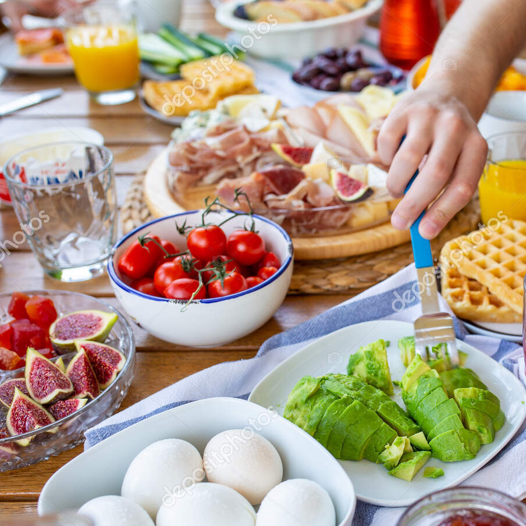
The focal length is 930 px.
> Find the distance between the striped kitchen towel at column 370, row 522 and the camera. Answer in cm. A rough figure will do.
66 cm
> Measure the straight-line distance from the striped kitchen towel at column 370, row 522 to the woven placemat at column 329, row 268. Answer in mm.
362 mm
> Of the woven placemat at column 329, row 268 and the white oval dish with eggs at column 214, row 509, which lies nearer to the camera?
the white oval dish with eggs
